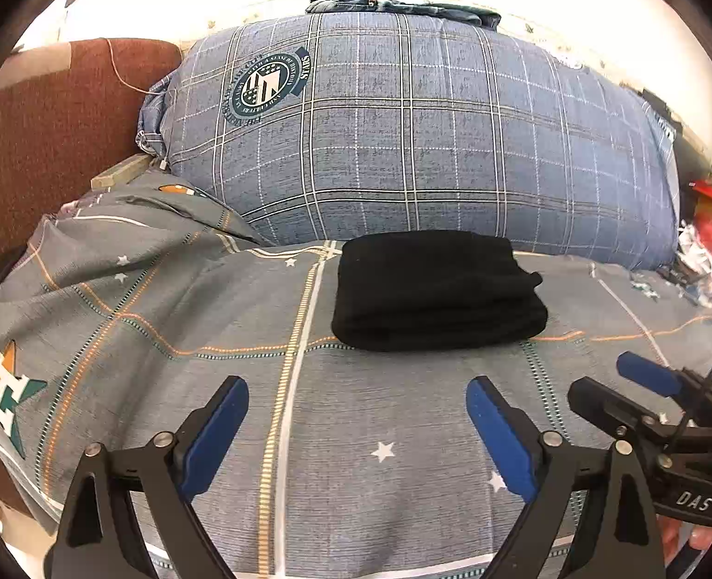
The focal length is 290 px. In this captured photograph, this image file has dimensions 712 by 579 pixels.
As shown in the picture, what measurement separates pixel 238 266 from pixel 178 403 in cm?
21.6

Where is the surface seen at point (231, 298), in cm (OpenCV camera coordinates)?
(-15.4, 1.1, 32.9)

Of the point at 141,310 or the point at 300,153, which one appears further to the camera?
the point at 300,153

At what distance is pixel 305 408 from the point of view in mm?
204

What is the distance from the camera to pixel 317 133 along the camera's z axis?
0.388 m

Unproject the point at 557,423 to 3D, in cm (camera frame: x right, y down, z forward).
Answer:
(16.7, 11.0, 17.2)

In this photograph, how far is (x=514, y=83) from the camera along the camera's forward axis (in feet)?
1.121

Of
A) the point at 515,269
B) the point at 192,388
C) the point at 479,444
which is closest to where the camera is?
the point at 479,444

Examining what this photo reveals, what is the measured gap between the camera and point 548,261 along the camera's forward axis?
0.380m

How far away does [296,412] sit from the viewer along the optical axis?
20.1 cm

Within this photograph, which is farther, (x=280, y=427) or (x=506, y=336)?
(x=506, y=336)

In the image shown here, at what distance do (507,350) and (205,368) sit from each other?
0.290m

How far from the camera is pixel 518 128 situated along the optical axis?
0.366 meters

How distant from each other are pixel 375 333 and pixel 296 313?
4.23 inches

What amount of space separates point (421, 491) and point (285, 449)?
0.099 meters

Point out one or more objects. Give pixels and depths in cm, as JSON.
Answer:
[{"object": "folded black pants", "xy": [436, 292], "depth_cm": 22.2}]

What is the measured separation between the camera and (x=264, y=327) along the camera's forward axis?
284mm

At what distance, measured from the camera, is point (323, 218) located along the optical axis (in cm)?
43.6
